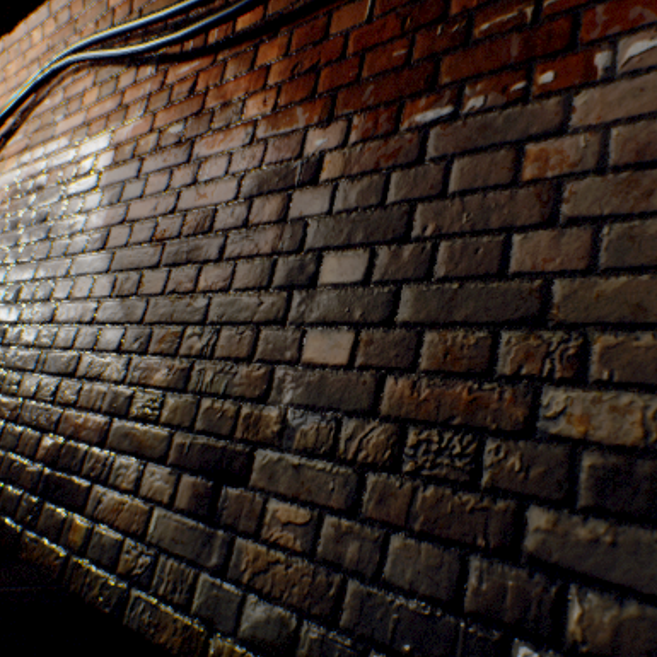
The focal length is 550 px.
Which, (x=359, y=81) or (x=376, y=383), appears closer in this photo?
(x=376, y=383)

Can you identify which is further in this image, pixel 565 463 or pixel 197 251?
pixel 197 251

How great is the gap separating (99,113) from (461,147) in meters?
1.93

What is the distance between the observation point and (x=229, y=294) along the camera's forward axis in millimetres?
1485

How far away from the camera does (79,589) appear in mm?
1513

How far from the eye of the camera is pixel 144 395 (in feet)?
5.26

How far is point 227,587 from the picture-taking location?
1172 millimetres

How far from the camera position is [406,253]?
3.68 ft

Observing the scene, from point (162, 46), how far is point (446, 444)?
182 cm

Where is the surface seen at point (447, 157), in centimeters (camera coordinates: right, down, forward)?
(25, -36, 112)

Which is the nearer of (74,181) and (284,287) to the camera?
(284,287)

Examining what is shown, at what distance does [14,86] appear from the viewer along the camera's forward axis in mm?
3330

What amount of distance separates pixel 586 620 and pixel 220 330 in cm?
105

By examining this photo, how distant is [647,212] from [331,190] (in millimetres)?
734

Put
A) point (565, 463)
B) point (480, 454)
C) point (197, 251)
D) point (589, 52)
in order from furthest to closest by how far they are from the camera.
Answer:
1. point (197, 251)
2. point (589, 52)
3. point (480, 454)
4. point (565, 463)

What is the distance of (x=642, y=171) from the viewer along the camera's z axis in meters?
0.84

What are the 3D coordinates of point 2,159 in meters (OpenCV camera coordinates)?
(-1.77, -0.93, 3.20)

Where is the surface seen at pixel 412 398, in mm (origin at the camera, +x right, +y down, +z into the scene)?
(160, 130, 1011)

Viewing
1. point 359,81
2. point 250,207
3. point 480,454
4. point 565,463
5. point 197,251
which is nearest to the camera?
point 565,463

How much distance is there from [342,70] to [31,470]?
1579 millimetres

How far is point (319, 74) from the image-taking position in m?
1.50

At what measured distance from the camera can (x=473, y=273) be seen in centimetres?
100

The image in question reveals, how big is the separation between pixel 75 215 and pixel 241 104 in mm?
984
